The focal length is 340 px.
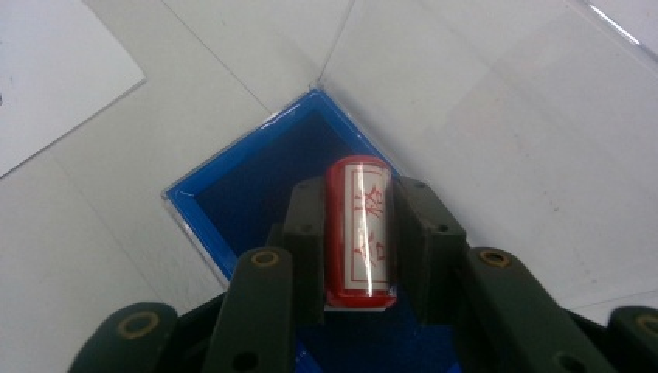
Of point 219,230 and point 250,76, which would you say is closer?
point 219,230

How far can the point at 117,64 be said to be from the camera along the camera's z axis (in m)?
0.174

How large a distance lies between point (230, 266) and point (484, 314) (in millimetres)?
100

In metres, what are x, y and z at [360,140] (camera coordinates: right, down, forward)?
(0.014, -0.020, 0.150)

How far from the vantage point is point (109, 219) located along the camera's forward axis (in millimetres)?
151

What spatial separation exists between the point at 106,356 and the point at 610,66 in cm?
25.8

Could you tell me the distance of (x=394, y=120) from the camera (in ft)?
0.568

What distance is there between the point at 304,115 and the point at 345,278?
3.55 inches

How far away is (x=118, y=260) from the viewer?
14.7 cm

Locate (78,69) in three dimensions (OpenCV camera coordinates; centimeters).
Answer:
(-12.9, -6.0, 17.2)

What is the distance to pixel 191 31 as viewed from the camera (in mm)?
183

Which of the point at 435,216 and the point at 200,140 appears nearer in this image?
the point at 435,216

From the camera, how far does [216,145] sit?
6.48 inches

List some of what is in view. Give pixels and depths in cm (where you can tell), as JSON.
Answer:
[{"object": "blue ink pad tray", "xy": [235, 193], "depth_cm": 14.2}, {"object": "clear lid", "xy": [483, 117]}, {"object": "red stamp", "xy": [357, 233], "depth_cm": 8.7}]

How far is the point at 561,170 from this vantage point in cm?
17.0

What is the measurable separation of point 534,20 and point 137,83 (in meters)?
0.226

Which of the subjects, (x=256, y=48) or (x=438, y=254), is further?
(x=256, y=48)

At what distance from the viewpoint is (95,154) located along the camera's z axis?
0.160 meters
